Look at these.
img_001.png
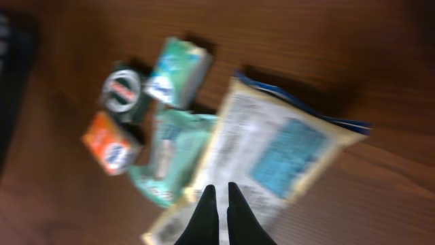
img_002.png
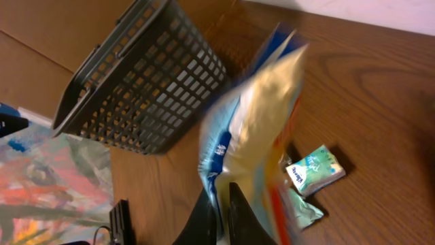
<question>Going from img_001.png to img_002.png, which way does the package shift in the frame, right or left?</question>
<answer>right</answer>
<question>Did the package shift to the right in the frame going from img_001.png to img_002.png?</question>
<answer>yes</answer>
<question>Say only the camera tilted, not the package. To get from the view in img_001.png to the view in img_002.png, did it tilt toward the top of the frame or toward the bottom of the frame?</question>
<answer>toward the top of the frame</answer>
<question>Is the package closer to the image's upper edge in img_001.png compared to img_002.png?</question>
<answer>yes</answer>
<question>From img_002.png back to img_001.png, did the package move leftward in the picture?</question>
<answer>yes</answer>
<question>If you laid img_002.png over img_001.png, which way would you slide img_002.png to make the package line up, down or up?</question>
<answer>up</answer>
